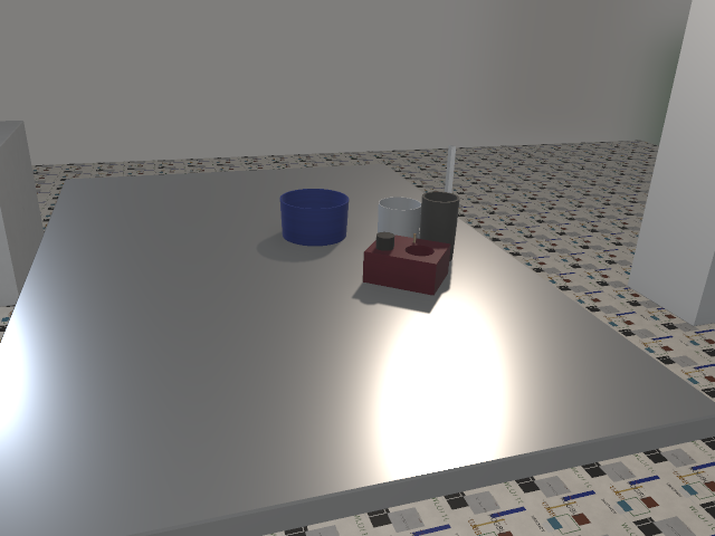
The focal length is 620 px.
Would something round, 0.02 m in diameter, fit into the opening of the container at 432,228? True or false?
True
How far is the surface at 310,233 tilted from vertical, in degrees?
3
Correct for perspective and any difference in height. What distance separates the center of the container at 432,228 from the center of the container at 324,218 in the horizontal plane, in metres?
0.22
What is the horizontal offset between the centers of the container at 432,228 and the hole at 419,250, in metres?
0.10
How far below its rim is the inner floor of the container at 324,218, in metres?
0.06
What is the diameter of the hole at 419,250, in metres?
0.04
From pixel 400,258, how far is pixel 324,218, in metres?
0.19
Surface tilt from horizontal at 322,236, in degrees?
87
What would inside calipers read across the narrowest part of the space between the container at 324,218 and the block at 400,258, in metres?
0.10
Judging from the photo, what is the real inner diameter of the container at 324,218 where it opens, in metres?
0.11
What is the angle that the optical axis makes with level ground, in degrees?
24
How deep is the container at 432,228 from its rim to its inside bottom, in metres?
0.10
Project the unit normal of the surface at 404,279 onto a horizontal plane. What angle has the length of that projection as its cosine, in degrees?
0
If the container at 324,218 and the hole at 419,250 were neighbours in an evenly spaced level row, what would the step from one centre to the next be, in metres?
0.24
